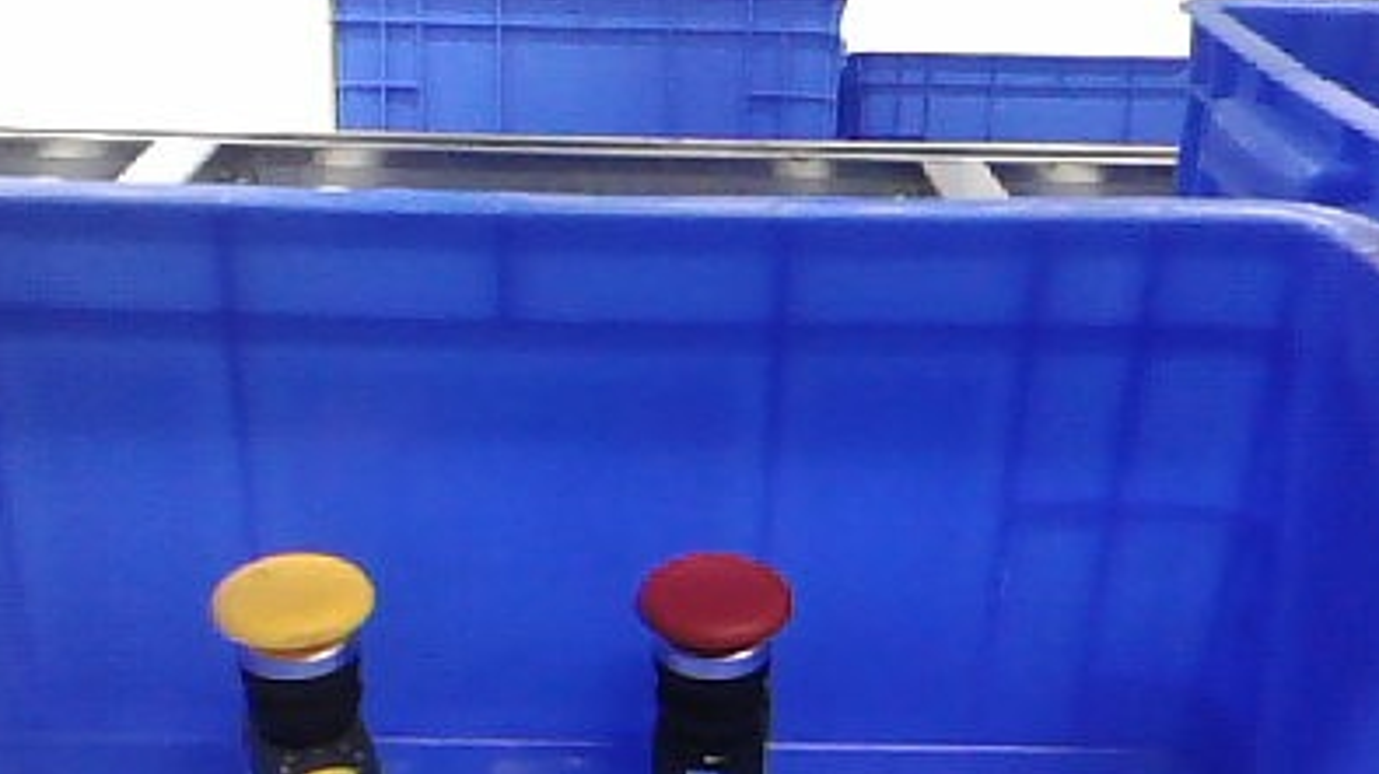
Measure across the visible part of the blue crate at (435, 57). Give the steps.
Actual span ≈ 31.9 cm
Opposite edges: (336, 56), (836, 66)
Span in the image = √((836 - 336)² + (66 - 56)²) = 500 px
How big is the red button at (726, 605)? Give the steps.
Actual span ≈ 3.6 cm
Opposite edges: (638, 605), (792, 605)
Span in the image = 792 - 638 = 154 px
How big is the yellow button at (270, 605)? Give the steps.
Actual span ≈ 3.7 cm
Opposite edges: (211, 605), (372, 605)
Span in the image = 372 - 211 = 161 px
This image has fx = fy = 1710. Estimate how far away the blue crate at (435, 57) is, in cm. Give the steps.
Distance = focal length · actual span / span in the image = 1710 · 31.9 / 500 = 109.1 cm
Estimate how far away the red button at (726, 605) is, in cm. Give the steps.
Distance = focal length · actual span / span in the image = 1710 · 3.6 / 154 = 40.0 cm
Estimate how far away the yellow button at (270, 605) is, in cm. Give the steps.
Distance = focal length · actual span / span in the image = 1710 · 3.7 / 161 = 39.3 cm
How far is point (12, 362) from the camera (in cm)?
42.1
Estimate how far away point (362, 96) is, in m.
1.105
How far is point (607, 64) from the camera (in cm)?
109.3
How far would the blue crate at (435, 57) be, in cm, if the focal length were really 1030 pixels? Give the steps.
Distance = focal length · actual span / span in the image = 1030 · 31.9 / 500 = 65.7 cm
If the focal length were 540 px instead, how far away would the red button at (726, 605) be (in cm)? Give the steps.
Distance = focal length · actual span / span in the image = 540 · 3.6 / 154 = 12.6 cm
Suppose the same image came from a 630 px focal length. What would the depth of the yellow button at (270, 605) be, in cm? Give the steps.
Distance = focal length · actual span / span in the image = 630 · 3.7 / 161 = 14.5 cm
